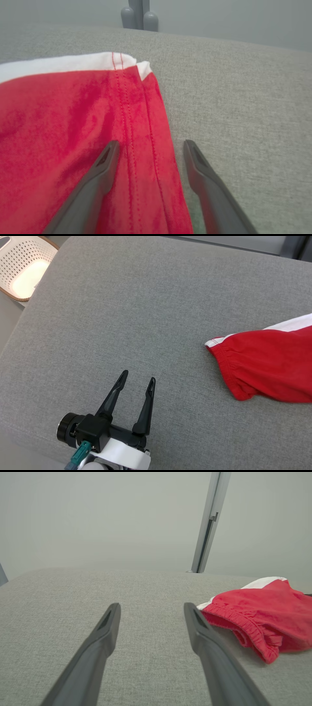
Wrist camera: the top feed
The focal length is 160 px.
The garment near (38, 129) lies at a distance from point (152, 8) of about 44.2 cm.
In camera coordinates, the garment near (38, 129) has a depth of 10.0 cm.
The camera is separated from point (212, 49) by 17.2 cm.
